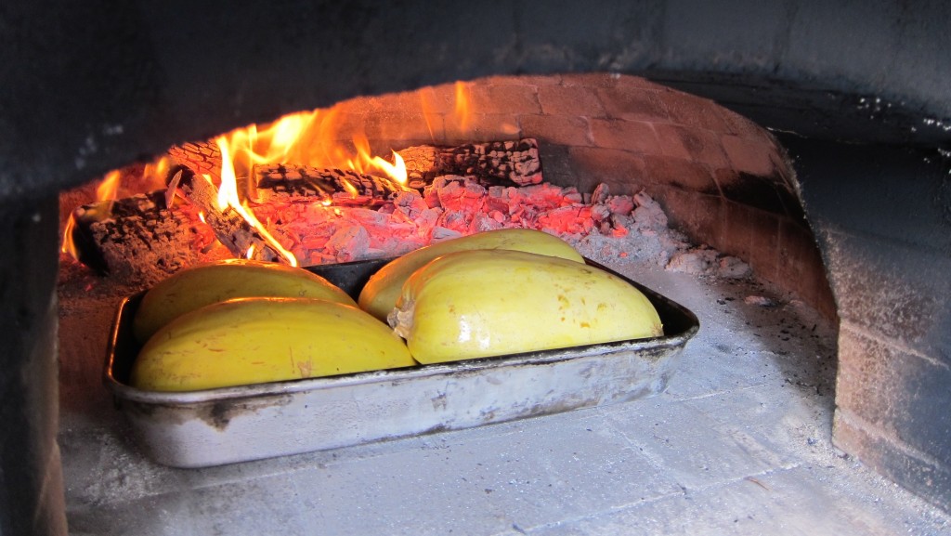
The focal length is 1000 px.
**Which is further off, the burning log seen at (x=322, y=185) or the yellow squash half seen at (x=264, y=344)?**
the burning log

**What is the length of the metal baking pan at its widest or tallest, whichever is longer?**
approximately 398 millimeters

**What's the depth of the metal baking pan in this frame?**
approximately 709 millimeters

**Estimate the true distance between the yellow squash half seen at (x=264, y=344) and the metal baking pan seen at (x=384, y=393).**
approximately 92 millimeters

